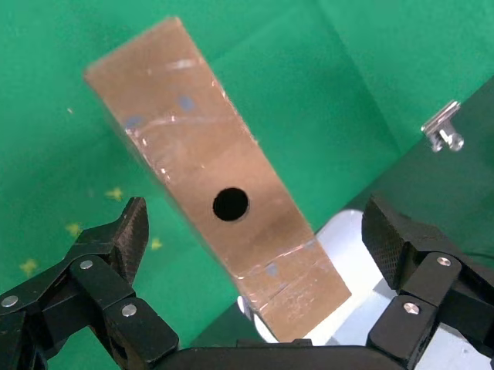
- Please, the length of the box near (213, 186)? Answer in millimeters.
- 172 mm.
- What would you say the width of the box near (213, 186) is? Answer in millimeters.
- 50 mm.
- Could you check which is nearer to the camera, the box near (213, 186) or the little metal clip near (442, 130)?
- The box.
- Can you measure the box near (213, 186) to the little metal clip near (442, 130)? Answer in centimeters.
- 48.7 cm.
